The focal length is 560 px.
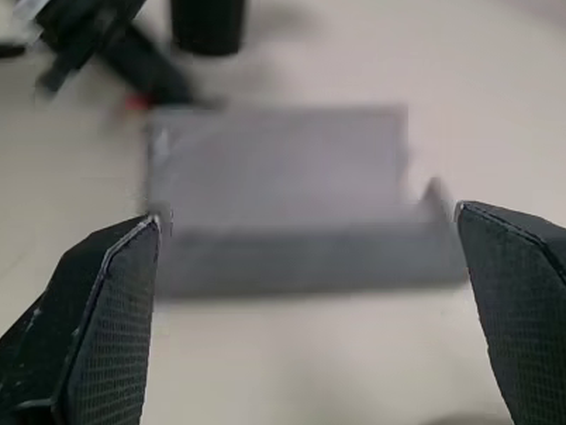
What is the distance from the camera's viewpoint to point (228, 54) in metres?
0.434

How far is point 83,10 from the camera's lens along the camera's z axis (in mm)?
290

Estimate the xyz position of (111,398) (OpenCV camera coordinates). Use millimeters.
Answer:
(-22, 24, 70)

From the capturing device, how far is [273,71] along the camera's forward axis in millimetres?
425

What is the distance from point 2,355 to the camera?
0.062 metres

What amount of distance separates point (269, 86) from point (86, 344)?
35.9 centimetres

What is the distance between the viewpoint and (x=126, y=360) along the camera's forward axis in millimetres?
76

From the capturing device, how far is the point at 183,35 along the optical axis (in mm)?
418

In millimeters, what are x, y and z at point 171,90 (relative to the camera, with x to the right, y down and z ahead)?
(-70, -77, 343)

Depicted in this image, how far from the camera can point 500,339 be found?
0.087 metres

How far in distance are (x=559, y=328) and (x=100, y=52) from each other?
0.989 ft

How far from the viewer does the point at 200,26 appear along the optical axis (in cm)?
41.0

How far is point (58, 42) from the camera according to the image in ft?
0.976

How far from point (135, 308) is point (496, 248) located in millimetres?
57

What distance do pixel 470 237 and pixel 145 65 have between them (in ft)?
0.907

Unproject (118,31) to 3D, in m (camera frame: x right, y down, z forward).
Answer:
(-0.093, -0.104, 0.308)
